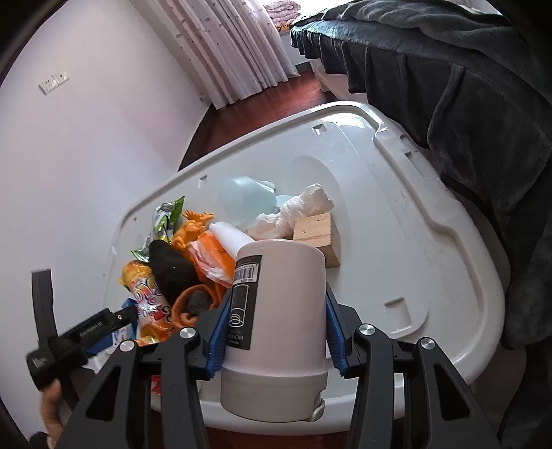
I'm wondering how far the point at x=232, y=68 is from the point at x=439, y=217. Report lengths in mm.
The distance from the point at x=439, y=217 to the point at x=232, y=68 is 1896 mm.
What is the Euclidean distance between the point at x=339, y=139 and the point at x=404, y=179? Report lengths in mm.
The 3D distance between the point at x=339, y=139 and the point at x=404, y=179 comes to 121 mm.
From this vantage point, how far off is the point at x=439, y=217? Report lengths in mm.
The distance between the lens and the point at x=439, y=217 is 159 mm.
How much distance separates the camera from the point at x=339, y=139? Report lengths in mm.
Relative to the camera, the point at x=339, y=139 sits at a depth of 276 mm.
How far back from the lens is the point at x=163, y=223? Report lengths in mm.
The distance from the camera to the point at x=163, y=223 is 279 mm.
